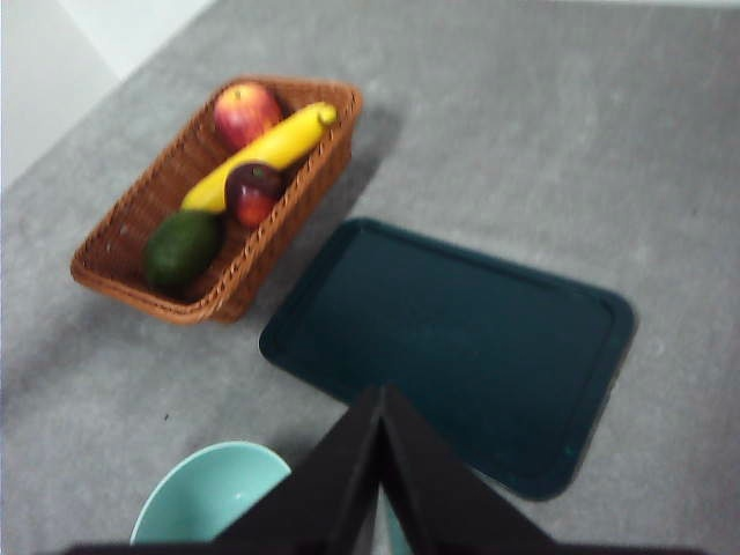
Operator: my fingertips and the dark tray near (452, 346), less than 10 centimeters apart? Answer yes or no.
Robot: no
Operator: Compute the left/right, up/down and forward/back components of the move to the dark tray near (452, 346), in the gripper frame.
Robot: 5.6 centimeters right, 12.4 centimeters down and 25.0 centimeters forward
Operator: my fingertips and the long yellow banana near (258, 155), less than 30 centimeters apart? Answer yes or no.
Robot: no
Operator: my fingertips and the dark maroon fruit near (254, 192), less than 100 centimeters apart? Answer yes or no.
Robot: yes
